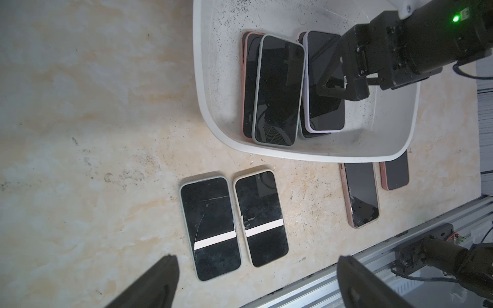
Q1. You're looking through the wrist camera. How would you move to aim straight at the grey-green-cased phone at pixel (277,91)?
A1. Move the gripper 3.8 cm to the right and 6.0 cm up.

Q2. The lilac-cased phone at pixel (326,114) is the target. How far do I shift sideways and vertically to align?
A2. Move 12.2 cm to the right and 2.5 cm up to align with the lilac-cased phone at pixel (326,114).

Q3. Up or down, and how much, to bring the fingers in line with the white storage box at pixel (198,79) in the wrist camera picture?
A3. Estimate: 7.8 cm up.

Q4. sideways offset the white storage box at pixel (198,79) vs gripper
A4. About 5.7 cm to the left, I think.

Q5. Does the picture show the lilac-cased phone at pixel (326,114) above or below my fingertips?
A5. In the picture, the lilac-cased phone at pixel (326,114) is above the fingertips.

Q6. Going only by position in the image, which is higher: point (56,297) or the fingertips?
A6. The fingertips are higher in the image.

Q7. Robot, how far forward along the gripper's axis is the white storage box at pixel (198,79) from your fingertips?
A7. Roughly 14.1 cm ahead of the tips.

